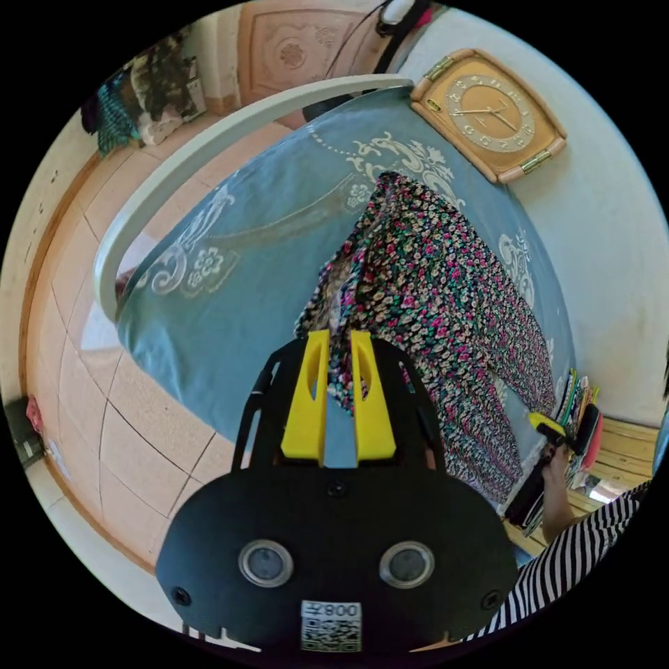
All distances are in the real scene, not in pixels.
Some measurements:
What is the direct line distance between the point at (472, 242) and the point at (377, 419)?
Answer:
~17.8 inches
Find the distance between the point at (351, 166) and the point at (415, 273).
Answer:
Just about 9.0 inches.
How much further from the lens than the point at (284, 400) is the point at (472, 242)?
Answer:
Around 10.0 inches deeper.
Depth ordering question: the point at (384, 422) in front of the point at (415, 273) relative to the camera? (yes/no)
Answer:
yes
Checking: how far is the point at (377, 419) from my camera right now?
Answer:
It's about 2.9 inches away.
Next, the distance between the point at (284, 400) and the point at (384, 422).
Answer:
Around 1.7 inches, point to point.
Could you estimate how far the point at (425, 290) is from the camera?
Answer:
About 12.4 inches.
